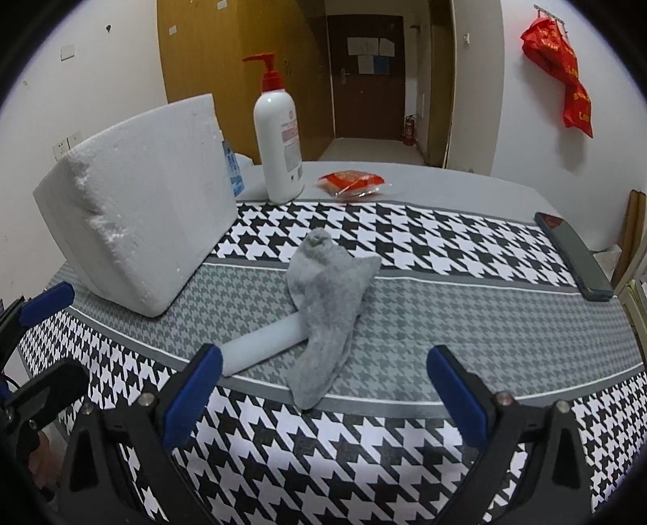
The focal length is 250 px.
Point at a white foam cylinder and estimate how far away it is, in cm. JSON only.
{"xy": [263, 345], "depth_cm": 15.6}
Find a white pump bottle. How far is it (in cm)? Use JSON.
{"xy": [279, 137], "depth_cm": 25.2}
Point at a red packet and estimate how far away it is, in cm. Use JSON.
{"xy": [352, 183], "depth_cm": 29.0}
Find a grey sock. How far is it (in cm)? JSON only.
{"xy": [326, 307], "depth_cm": 14.1}
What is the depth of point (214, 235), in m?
0.250
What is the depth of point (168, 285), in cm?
18.9
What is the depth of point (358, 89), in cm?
278.9
